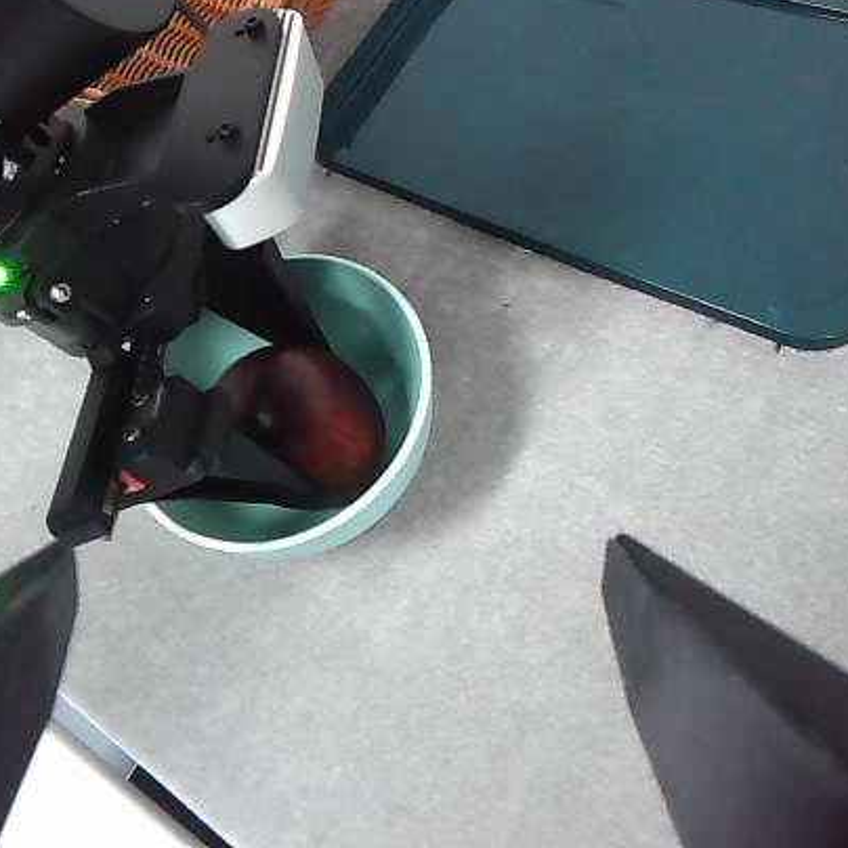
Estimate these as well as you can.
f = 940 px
Report fingertip-to-dark teal tray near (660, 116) range.
1. 0.169 meters
2. 0.344 meters
3. 0.083 meters
-> 2
In the approach direction, what's the distance between the fingertips and the plum?
1. 0.113 meters
2. 0.192 meters
-> 2
Q: lateral offset of the plum from the end effector's fingertips. (in metres)
-> left by 0.007 meters
